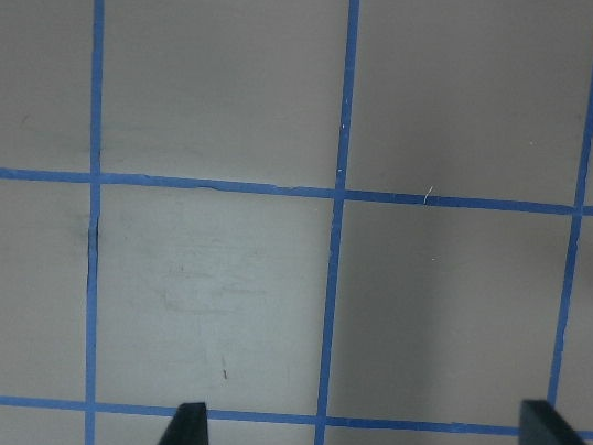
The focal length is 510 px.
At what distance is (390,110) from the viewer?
0.49 metres

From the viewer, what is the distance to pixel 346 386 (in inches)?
20.74

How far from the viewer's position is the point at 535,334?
1.685 ft

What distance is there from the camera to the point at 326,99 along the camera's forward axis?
495mm

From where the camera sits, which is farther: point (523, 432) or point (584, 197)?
point (584, 197)

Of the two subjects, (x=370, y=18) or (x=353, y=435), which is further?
(x=353, y=435)

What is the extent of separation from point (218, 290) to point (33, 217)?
19.6 centimetres

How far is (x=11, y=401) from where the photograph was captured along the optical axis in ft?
1.77

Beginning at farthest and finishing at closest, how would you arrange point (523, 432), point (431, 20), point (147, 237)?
1. point (147, 237)
2. point (431, 20)
3. point (523, 432)

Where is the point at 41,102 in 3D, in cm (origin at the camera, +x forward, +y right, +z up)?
(50.4, -24.5, 11.5)

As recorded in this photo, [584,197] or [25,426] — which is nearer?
[584,197]

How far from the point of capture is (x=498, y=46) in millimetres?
483

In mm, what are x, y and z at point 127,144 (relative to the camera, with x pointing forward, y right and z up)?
(506, -164, 76)

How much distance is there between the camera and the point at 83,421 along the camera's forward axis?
541 millimetres

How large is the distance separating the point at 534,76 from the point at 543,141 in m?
0.06

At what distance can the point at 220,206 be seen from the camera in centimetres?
51.0

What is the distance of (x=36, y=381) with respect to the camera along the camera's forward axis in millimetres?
537

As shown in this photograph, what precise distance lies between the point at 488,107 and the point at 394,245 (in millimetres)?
163

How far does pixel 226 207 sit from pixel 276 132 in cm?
8.9

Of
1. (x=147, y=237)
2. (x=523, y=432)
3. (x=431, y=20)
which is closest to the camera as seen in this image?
(x=523, y=432)

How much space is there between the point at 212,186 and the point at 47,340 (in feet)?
0.76

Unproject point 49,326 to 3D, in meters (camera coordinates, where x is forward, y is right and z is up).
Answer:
(0.530, -0.251, -0.106)

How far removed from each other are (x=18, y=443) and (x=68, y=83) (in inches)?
14.81
